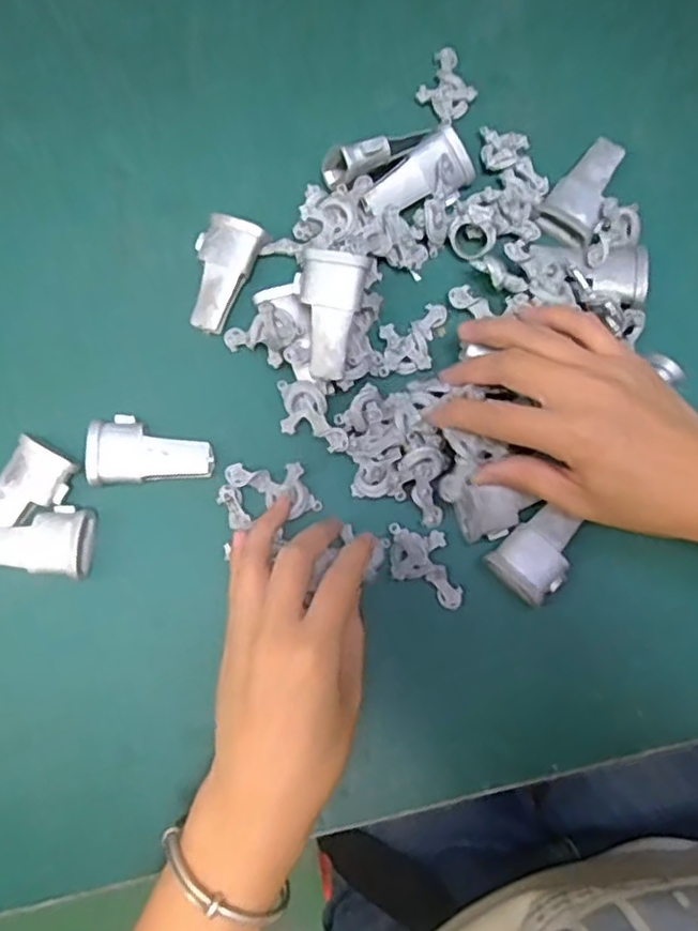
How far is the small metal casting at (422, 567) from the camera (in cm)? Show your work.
Edge pixels: (391, 524), (458, 608)
Actual size: about 5.6 cm
Size in the image = sqrt((458 - 391)^2 + (608 - 524)^2) = 107 px
Focal length: about 700 px
Distance = focal length * actual size / size in the image = 700 * 5.6 / 107 = 36.6 cm
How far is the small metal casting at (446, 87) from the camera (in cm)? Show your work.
Edge pixels: (457, 55), (415, 100)
Actual size: about 3.7 cm
Size in the image = sqrt((457 - 415)^2 + (100 - 55)^2) = 62 px
Distance = focal length * actual size / size in the image = 700 * 3.7 / 62 = 41.8 cm
